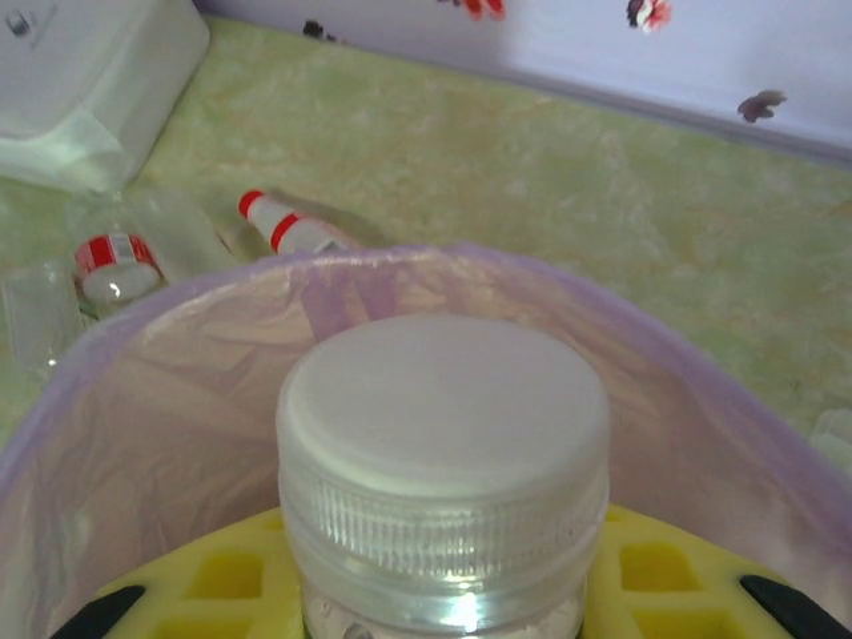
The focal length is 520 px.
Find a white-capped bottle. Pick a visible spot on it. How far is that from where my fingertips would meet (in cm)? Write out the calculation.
Where the fingertips would meet: pixel (439, 523), depth ≈ 9.3 cm
White-capped bottle: pixel (445, 438), depth ≈ 5.6 cm
Forward = object depth - fingertip depth = 5.6 - 9.3 = -3.7 cm
Right of the fingertips ≈ 0.0 cm
Down from the fingertips ≈ -2.4 cm
Total distance = sqrt(forward^2 + right^2 + down^2) = sqrt((-3.7)^2 + 0.0^2 + (-2.4)^2) = 4.4 cm
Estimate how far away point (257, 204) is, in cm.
48.8
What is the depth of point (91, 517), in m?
0.177
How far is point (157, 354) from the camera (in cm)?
16.3
